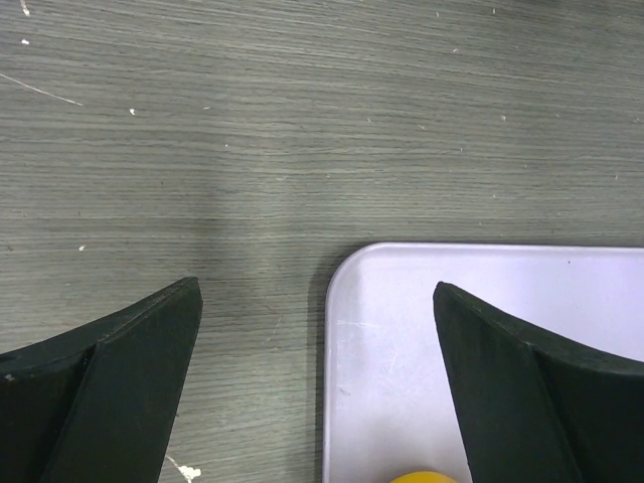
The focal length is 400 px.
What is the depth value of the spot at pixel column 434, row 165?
roughly 24.4 centimetres
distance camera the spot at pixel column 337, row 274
roughly 21.8 centimetres
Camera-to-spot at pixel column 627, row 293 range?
roughly 28.0 centimetres
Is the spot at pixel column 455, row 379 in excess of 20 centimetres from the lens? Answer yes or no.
no
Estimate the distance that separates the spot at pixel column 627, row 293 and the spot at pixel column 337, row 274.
roughly 22.1 centimetres
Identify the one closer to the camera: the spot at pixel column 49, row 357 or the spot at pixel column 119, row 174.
the spot at pixel column 49, row 357
